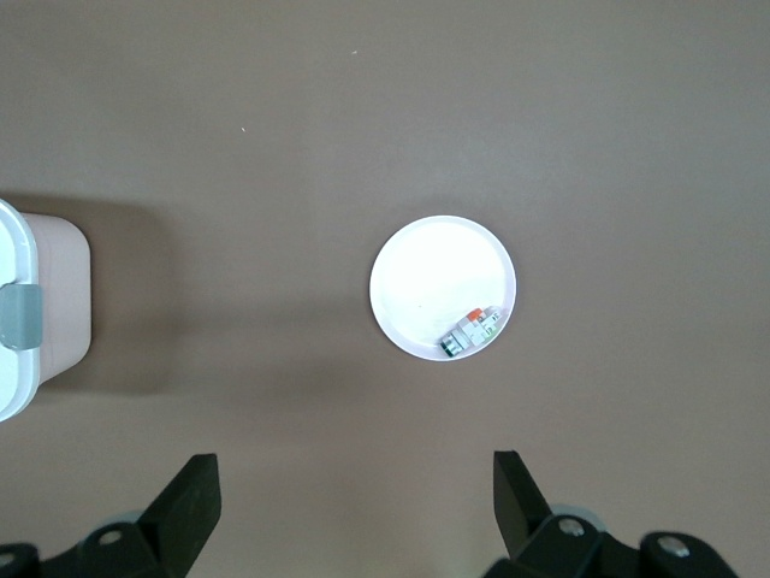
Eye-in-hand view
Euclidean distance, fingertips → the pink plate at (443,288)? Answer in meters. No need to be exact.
Around 0.45 meters
